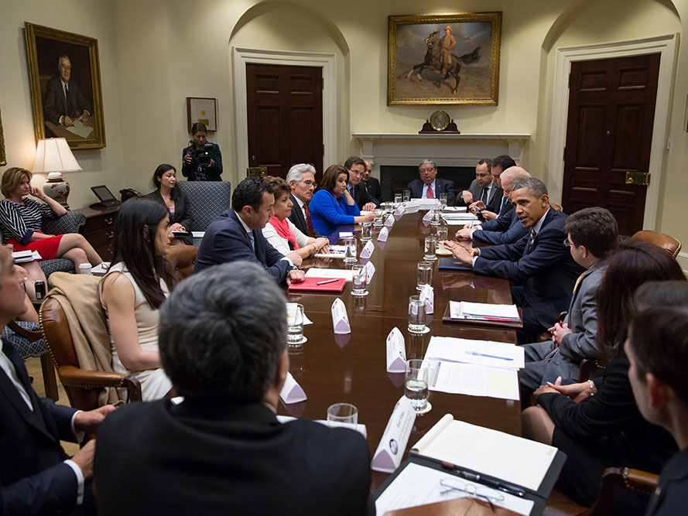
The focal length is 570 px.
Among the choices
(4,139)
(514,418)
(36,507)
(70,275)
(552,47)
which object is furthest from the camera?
(552,47)

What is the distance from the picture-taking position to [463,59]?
813 centimetres

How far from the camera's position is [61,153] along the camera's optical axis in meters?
5.76

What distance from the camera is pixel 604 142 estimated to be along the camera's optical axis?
7612 mm

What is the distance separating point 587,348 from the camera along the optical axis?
2.30 m

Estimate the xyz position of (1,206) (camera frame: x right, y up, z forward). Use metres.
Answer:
(-3.05, 0.45, 5.07)

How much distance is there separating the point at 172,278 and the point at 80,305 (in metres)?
0.35

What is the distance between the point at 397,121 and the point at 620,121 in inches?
118

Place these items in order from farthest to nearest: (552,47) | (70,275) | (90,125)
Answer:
1. (552,47)
2. (90,125)
3. (70,275)

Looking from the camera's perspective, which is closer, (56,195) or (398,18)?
(56,195)

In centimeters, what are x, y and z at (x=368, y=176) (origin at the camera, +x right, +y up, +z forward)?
(33, 109, 766)

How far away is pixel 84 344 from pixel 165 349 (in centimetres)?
140

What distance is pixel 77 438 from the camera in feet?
5.77

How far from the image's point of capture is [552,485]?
131 centimetres

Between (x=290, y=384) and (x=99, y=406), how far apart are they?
2.89 ft

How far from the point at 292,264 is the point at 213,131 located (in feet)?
15.6

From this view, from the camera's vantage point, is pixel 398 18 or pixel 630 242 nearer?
pixel 630 242

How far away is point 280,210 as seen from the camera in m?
3.79

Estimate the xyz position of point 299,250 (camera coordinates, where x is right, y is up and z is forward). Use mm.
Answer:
(-286, 50, 3695)

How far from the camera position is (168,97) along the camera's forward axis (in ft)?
23.4

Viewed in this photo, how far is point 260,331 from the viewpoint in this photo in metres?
0.91

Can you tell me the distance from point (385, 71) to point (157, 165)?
139 inches

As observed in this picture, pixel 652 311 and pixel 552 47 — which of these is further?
pixel 552 47
